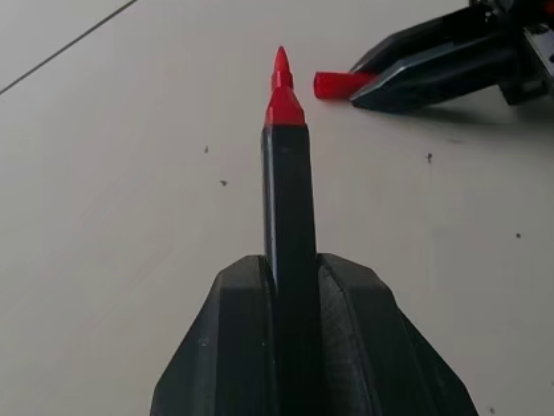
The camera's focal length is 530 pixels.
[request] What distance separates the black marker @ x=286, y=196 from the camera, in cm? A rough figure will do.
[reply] 10cm.
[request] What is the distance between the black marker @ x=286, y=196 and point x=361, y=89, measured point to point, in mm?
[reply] 158mm.
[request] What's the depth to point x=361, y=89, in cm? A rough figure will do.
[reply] 24cm.
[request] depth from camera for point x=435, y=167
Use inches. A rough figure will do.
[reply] 9in.
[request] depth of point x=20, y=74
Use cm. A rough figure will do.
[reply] 23cm.
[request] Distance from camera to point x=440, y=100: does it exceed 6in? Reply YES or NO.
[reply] YES.
